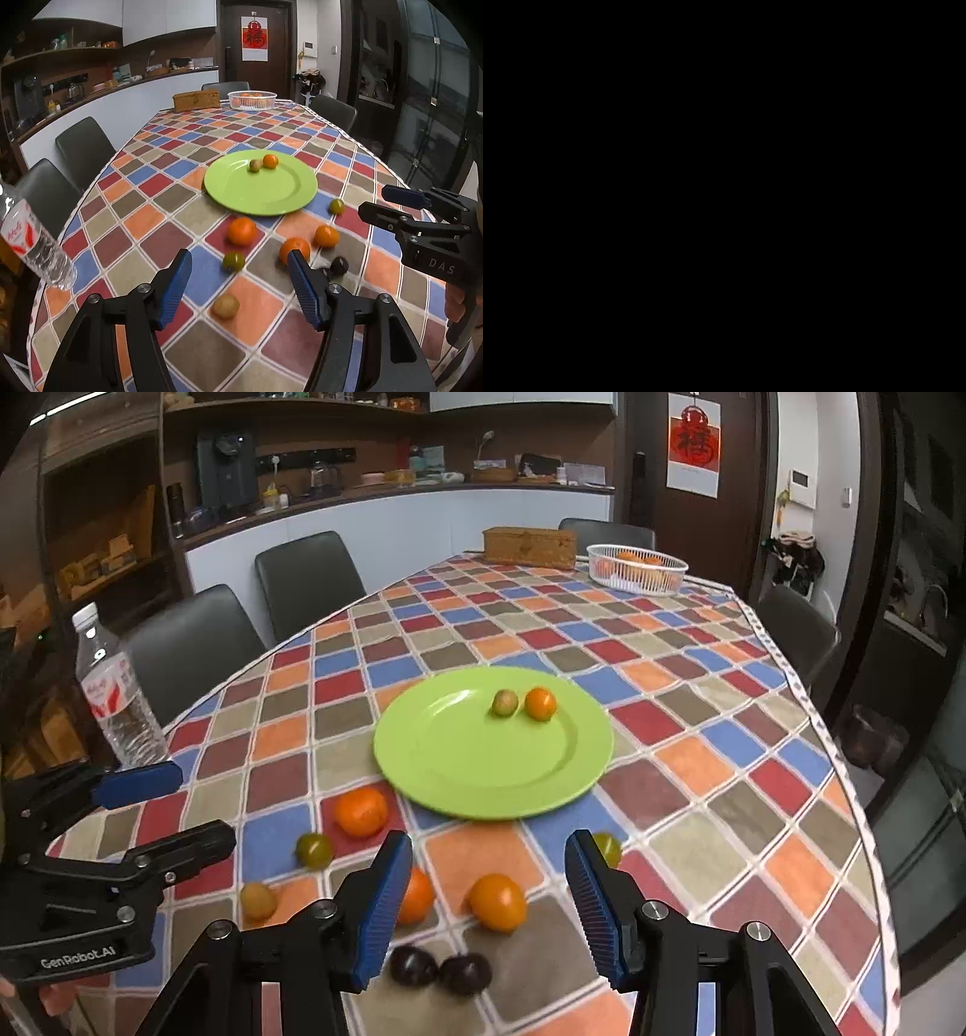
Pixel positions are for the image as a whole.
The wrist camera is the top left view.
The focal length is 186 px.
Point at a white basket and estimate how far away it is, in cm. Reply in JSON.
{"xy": [252, 100], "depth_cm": 81.4}
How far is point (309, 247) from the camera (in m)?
0.22
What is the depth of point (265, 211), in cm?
28.2
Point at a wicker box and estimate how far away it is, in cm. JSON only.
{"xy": [196, 100], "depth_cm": 85.8}
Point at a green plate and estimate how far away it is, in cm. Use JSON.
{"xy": [241, 193], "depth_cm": 33.6}
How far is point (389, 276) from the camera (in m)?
0.20
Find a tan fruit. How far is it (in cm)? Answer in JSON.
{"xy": [226, 306], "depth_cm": 17.3}
